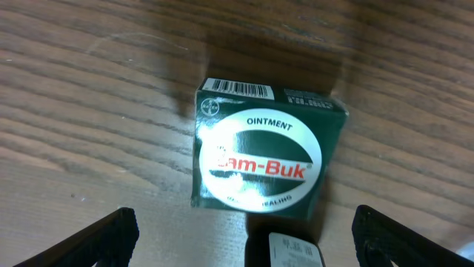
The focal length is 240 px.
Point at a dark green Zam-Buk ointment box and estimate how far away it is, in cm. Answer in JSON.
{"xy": [269, 127], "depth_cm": 10.0}
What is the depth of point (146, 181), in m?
0.151
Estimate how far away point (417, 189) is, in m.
0.143
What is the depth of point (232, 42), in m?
0.111
